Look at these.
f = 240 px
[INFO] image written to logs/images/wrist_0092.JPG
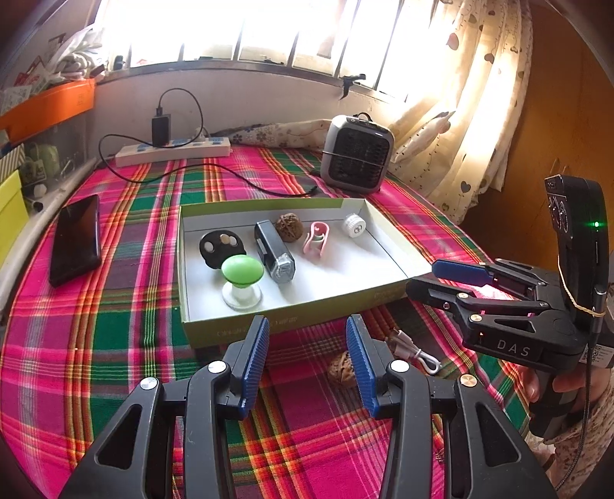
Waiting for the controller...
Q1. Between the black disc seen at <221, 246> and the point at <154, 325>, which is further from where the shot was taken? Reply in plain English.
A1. Comparing how far the point at <154, 325> and the black disc seen at <221, 246> are from the camera, the farther is the black disc seen at <221, 246>.

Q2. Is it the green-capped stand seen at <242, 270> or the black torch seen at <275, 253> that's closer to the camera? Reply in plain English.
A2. Comparing the green-capped stand seen at <242, 270> with the black torch seen at <275, 253>, the nearer to the camera is the green-capped stand.

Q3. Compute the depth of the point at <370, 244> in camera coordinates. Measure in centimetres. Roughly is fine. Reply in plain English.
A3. Judging by eye, the point at <370, 244> is 30 cm from the camera.

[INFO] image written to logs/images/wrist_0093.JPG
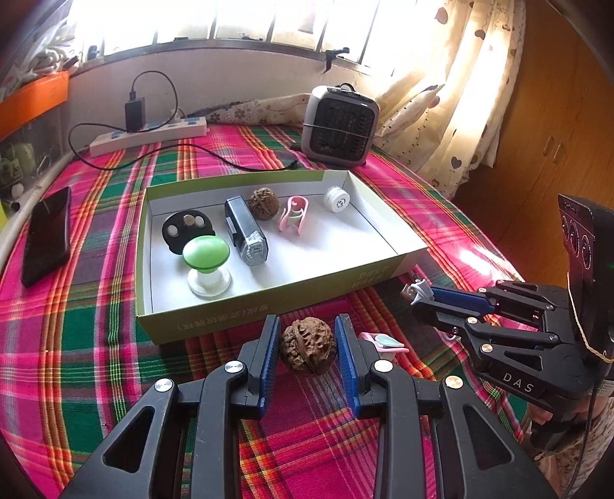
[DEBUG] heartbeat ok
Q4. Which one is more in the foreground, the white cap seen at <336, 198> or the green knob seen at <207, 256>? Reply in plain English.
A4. Looking at the white cap seen at <336, 198> and the green knob seen at <207, 256>, what sits nearer the lens is the green knob.

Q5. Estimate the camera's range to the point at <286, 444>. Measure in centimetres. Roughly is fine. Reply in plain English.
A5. The depth of the point at <286, 444> is 11 cm.

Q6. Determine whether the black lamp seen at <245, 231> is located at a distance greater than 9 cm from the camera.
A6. Yep.

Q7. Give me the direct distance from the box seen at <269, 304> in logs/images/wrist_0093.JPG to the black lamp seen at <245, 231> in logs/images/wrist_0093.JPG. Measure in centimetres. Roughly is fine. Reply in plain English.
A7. The distance from the box seen at <269, 304> in logs/images/wrist_0093.JPG to the black lamp seen at <245, 231> in logs/images/wrist_0093.JPG is 6 cm.

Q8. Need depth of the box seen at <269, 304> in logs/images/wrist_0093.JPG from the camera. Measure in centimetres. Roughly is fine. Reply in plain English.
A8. The z-distance from the camera to the box seen at <269, 304> in logs/images/wrist_0093.JPG is 15 cm.

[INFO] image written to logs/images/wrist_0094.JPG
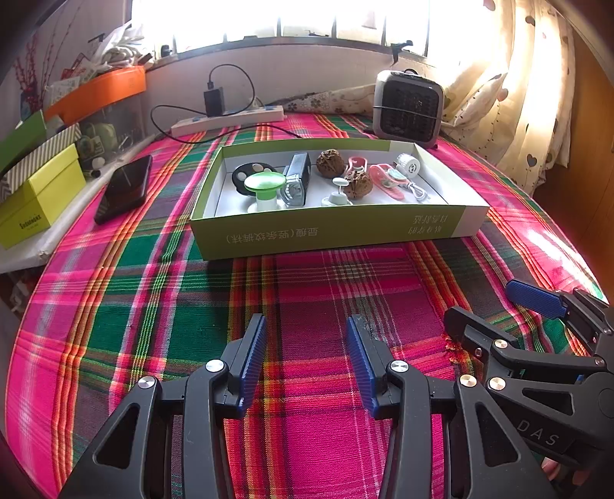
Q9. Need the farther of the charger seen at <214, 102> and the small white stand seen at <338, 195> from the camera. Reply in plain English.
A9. Given the charger seen at <214, 102> and the small white stand seen at <338, 195>, the farther one from the lens is the charger.

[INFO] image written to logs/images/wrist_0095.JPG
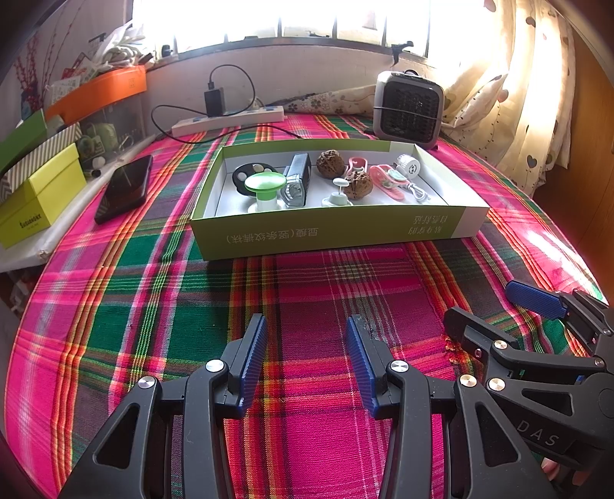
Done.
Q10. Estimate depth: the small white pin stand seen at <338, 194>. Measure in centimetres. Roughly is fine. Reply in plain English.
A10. The camera sees the small white pin stand seen at <338, 194> at a depth of 18 cm.

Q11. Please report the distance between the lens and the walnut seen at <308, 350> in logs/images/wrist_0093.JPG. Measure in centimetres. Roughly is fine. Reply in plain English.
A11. The walnut seen at <308, 350> in logs/images/wrist_0093.JPG appears at a camera distance of 10 cm.

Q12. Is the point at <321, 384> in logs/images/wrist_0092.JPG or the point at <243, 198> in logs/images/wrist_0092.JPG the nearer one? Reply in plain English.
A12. Of the point at <321, 384> in logs/images/wrist_0092.JPG and the point at <243, 198> in logs/images/wrist_0092.JPG, the lower depth value goes to the point at <321, 384> in logs/images/wrist_0092.JPG.

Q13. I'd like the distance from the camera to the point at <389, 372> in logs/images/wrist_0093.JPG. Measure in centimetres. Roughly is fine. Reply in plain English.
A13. The camera is separated from the point at <389, 372> in logs/images/wrist_0093.JPG by 7 cm.

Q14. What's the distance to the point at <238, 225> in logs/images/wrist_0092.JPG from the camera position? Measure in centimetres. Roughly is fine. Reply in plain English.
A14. The point at <238, 225> in logs/images/wrist_0092.JPG lies at roughly 26 cm from the camera.

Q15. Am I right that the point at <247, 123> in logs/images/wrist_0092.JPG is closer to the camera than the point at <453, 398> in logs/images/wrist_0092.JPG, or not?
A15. Nope.

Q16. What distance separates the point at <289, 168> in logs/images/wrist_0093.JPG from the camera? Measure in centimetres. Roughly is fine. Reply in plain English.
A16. The camera sees the point at <289, 168> in logs/images/wrist_0093.JPG at a depth of 33 cm.

